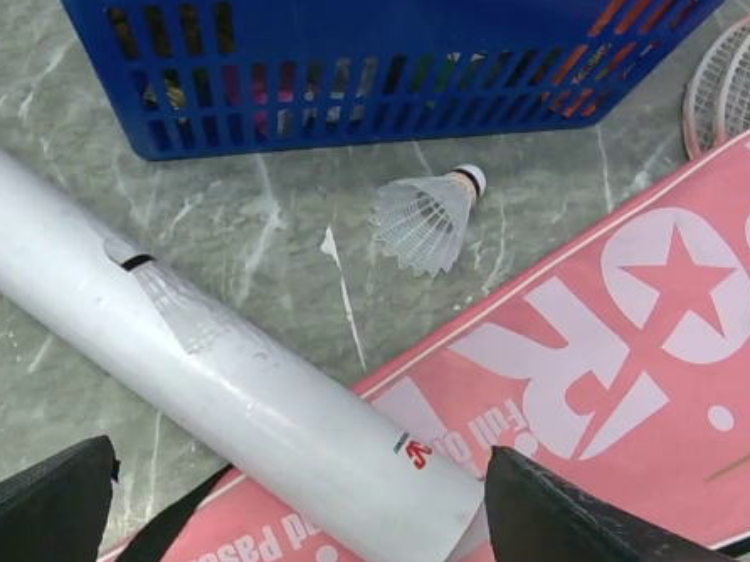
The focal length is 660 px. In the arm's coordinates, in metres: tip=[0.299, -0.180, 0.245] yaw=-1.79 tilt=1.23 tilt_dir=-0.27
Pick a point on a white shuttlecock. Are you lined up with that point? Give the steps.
White shuttlecock: at (421, 214)
Spot straight below the gripper: (260, 546)
Gap right in the picture ~ 0.097 m
Gap up in the picture ~ 0.215 m
Picture right, in the arm's axes = (cos(yaw), sin(yaw)) = (cos(-1.79), sin(-1.79)) = (-0.217, -0.976)
Picture up, in the arm's axes = (-sin(yaw), cos(yaw)) = (0.976, -0.217)
Move = gap right * picture right + gap up * picture up = 0.097 * (-0.217, -0.976) + 0.215 * (0.976, -0.217) = (0.189, -0.141) m
Target = tip + move = (0.299, -0.180) + (0.189, -0.141) = (0.488, -0.321) m
Distance to move = sqrt(0.189**2 + (-0.141)**2) = 0.236 m
Lined up (within 0.02 m)? 0.236 >= 0.02, so no
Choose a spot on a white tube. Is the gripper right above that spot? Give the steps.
White tube: at (286, 424)
Spot straight below the gripper: (260, 546)
Gap right in the picture ~ 0.007 m
Gap up in the picture ~ 0.050 m
Picture right, in the arm's axes = (cos(yaw), sin(yaw)) = (cos(-1.79), sin(-1.79)) = (-0.217, -0.976)
Picture up, in the arm's axes = (-sin(yaw), cos(yaw)) = (0.976, -0.217)
Move = gap right * picture right + gap up * picture up = 0.007 * (-0.217, -0.976) + 0.050 * (0.976, -0.217) = (0.047, -0.018) m
Target = tip + move = (0.299, -0.180) + (0.047, -0.018) = (0.346, -0.198) m
Distance to move = sqrt(0.047**2 + (-0.018)**2) = 0.050 m
Lined up (within 0.02 m)? 0.050 >= 0.02, so no
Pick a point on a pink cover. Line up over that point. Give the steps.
Pink cover: at (675, 362)
Spot straight below the gripper: (260, 546)
Gap right in the picture ~ 0.238 m
Gap up in the picture ~ 0.108 m
Picture right, in the arm's axes = (cos(yaw), sin(yaw)) = (cos(-1.79), sin(-1.79)) = (-0.217, -0.976)
Picture up, in the arm's axes = (-sin(yaw), cos(yaw)) = (0.976, -0.217)
Move = gap right * picture right + gap up * picture up = 0.238 * (-0.217, -0.976) + 0.108 * (0.976, -0.217) = (0.054, -0.256) m
Target = tip + move = (0.299, -0.180) + (0.054, -0.256) = (0.353, -0.436) m
Distance to move = sqrt(0.054**2 + (-0.256)**2) = 0.262 m
Lined up before the move (within 0.02 m)? 0.262 >= 0.02, so no
